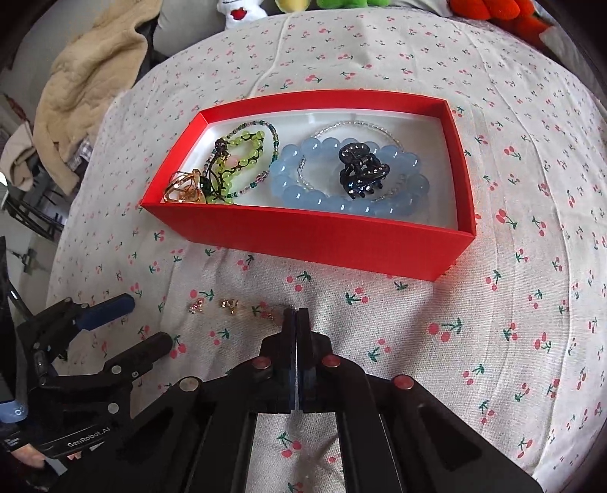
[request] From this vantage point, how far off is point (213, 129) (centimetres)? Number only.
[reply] 15.5
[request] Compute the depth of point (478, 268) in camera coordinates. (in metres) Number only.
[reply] 0.103
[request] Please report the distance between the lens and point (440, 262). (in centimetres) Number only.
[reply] 9.1
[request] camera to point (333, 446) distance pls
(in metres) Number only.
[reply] 0.090
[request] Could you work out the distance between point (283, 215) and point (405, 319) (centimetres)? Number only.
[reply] 8.2
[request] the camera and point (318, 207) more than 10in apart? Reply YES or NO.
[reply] NO.
